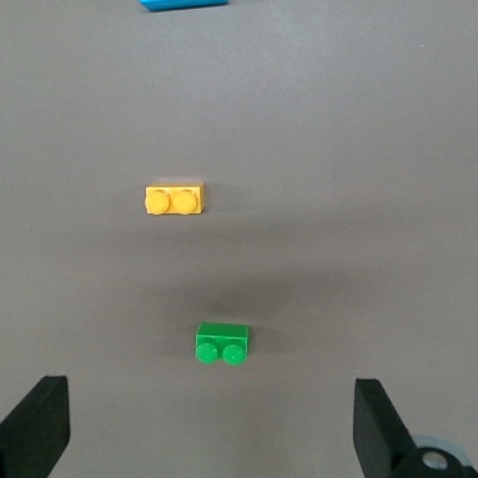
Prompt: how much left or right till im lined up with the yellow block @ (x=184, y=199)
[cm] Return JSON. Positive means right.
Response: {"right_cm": -5.9}

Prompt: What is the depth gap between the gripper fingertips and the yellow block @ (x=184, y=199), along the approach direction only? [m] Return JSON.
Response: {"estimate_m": 0.389}

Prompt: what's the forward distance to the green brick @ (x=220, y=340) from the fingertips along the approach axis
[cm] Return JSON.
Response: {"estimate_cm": 40.9}

